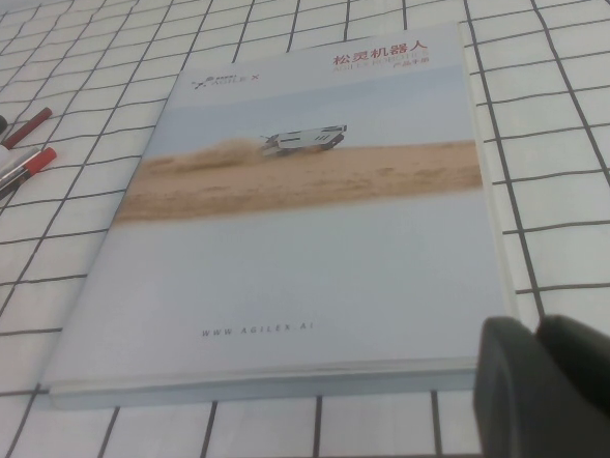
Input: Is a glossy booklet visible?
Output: yes
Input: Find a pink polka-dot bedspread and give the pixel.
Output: I don't see any pink polka-dot bedspread in this image.
